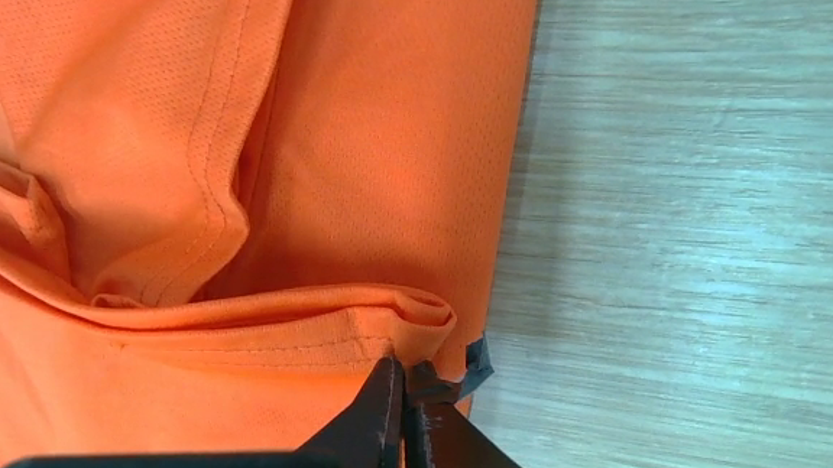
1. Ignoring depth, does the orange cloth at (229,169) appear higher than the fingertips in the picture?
yes
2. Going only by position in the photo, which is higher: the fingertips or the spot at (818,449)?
the fingertips
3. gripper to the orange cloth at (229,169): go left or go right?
left
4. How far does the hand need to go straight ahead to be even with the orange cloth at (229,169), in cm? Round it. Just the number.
4
